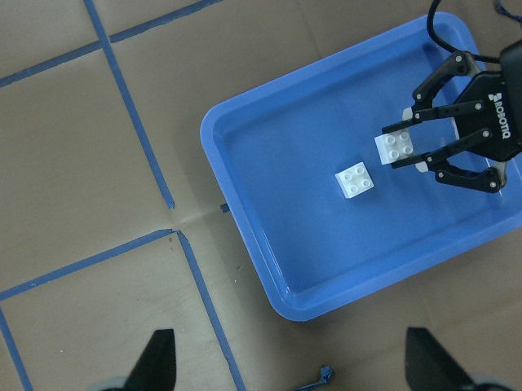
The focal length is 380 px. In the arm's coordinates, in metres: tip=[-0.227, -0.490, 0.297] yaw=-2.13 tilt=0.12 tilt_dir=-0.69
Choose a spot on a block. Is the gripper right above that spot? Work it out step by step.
Block: at (354, 179)
Where the gripper would land: (270, 246)
Gap right in the picture ≈ 0.100 m
Gap up in the picture ≈ 0.080 m
Picture right, in the arm's axes = (cos(yaw), sin(yaw)) = (cos(-2.13), sin(-2.13)) = (-0.531, -0.848)
Picture up, in the arm's axes = (-sin(yaw), cos(yaw)) = (0.848, -0.531)
Move = gap right * picture right + gap up * picture up = 0.100 * (-0.531, -0.848) + 0.080 * (0.848, -0.531) = (0.015, -0.127) m
Goal = tip + move = (-0.227, -0.490) + (0.015, -0.127) = (-0.212, -0.617) m
Distance to move = sqrt(0.015^2 + (-0.127)^2) = 0.128 m
Lined up (within 0.02 m)? 0.128 >= 0.02, so no
